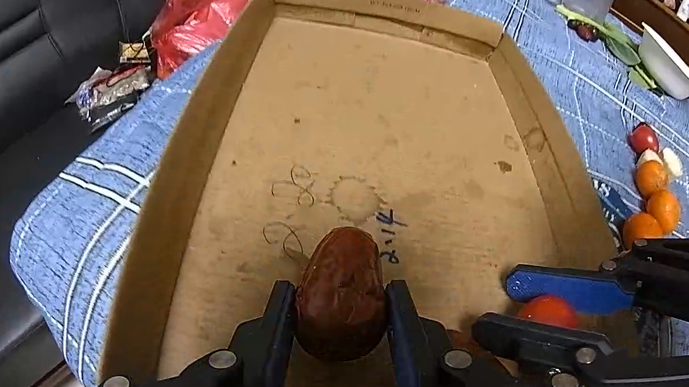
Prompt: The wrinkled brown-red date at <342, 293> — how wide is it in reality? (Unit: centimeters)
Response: 2.7

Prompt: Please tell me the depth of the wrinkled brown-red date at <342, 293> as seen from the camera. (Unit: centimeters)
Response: 10.2

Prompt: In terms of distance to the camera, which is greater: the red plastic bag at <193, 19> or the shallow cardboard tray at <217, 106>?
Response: red plastic bag

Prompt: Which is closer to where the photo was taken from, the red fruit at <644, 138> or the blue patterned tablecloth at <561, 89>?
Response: red fruit

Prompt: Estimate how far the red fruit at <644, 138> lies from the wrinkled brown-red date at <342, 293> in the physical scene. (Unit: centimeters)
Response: 32.5

